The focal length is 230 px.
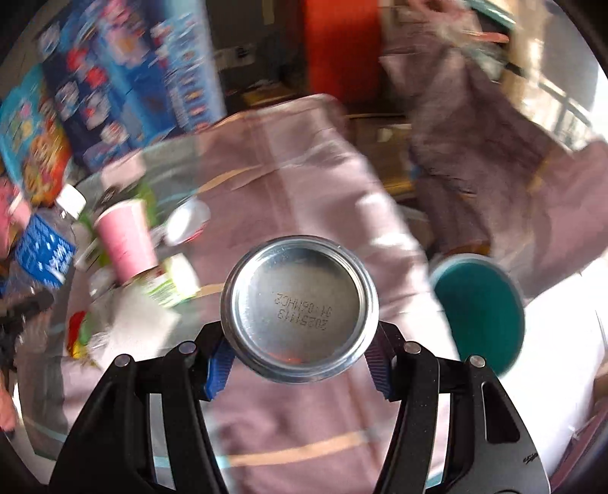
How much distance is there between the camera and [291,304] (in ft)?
0.254

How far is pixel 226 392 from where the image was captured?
0.642 ft

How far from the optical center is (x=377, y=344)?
8.1cm

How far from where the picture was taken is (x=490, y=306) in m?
0.349

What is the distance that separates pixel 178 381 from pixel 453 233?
18.98 inches

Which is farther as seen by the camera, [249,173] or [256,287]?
[249,173]

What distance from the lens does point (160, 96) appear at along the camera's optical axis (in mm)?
357

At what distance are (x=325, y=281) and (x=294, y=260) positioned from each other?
0.013 m

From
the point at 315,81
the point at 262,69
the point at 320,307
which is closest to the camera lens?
the point at 320,307

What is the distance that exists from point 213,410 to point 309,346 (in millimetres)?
200

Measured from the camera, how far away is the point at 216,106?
429 millimetres

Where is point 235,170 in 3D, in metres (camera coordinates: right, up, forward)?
(-0.112, 0.131, 0.382)

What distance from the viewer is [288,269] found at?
83mm

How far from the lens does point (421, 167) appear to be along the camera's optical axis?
1.522ft

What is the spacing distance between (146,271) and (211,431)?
0.194 m

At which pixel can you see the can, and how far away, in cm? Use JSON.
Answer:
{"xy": [300, 311], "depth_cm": 7.6}

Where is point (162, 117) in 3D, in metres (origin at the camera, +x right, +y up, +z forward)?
(-0.307, 0.286, 0.398)
